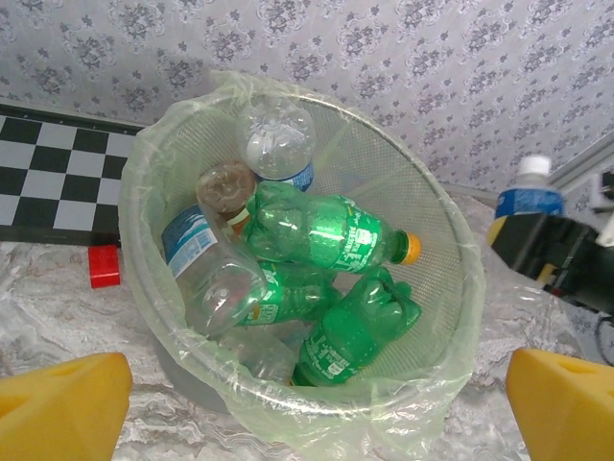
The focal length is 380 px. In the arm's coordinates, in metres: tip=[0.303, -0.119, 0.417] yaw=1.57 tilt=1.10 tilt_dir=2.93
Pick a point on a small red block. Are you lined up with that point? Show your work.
Small red block: at (103, 258)
Spot straight below the gripper: below the picture
Offset right in the picture ≈ -0.130 m
Offset up in the picture ≈ 0.209 m
Picture right, in the arm's axes = (cos(yaw), sin(yaw)) = (cos(1.57), sin(1.57)) = (0.001, 1.000)
Picture up, in the arm's axes = (-sin(yaw), cos(yaw)) = (-1.000, 0.001)
Move = offset right × picture right + offset up × picture up = -0.130 × (0.001, 1.000) + 0.209 × (-1.000, 0.001) = (-0.209, -0.130) m
Target = tip + move = (0.303, -0.119) + (-0.209, -0.130) = (0.094, -0.249) m
Distance to move = √((-0.209)² + (-0.130)²) = 0.246 m
Lined up (within 0.02 m)? 0.246 ≥ 0.02, so no
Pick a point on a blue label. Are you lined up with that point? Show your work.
Blue label: at (514, 201)
Spot straight below the gripper: below the picture
Offset right in the picture ≈ 0.268 m
Offset up in the picture ≈ 0.225 m
Picture right, in the arm's axes = (cos(yaw), sin(yaw)) = (cos(1.57), sin(1.57)) = (0.001, 1.000)
Picture up, in the arm's axes = (-sin(yaw), cos(yaw)) = (-1.000, 0.001)
Move = offset right × picture right + offset up × picture up = 0.268 × (0.001, 1.000) + 0.225 × (-1.000, 0.001) = (-0.225, 0.268) m
Target = tip + move = (0.303, -0.119) + (-0.225, 0.268) = (0.078, 0.149) m
Distance to move = √((-0.225)² + 0.268²) = 0.350 m
Lined up (within 0.02 m)? 0.350 ≥ 0.02, so no
